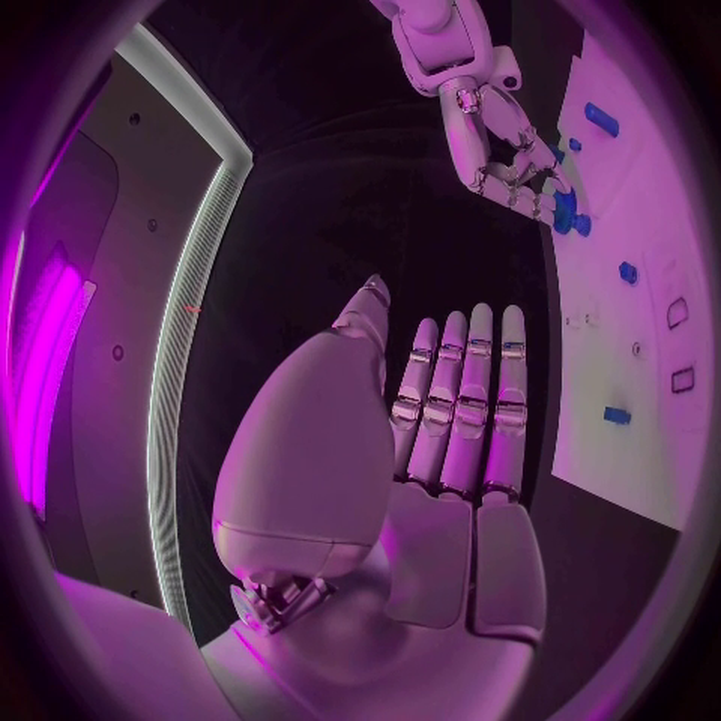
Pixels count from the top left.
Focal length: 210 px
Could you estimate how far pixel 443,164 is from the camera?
about 25.6 inches

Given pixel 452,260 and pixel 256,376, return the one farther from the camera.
pixel 256,376

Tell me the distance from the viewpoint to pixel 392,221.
about 26.0 inches

